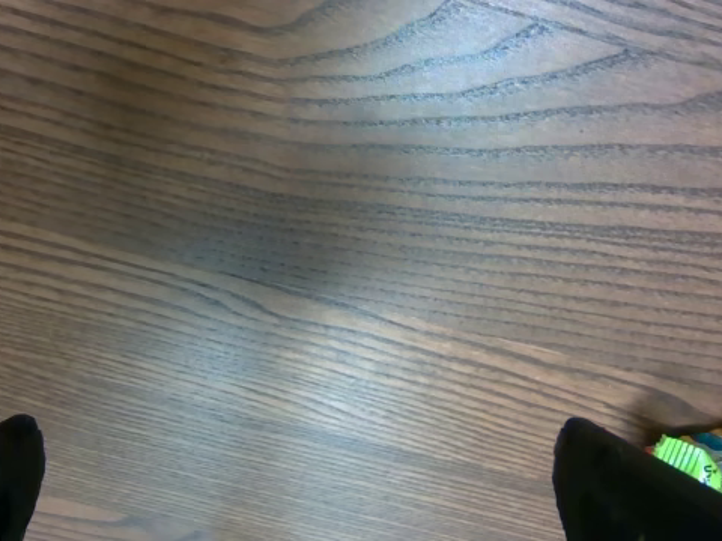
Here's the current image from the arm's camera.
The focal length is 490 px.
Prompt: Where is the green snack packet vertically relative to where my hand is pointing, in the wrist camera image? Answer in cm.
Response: down by 10.0

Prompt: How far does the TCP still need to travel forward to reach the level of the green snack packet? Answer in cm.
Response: 9.4

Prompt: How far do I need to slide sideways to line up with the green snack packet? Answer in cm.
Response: right by 17.8

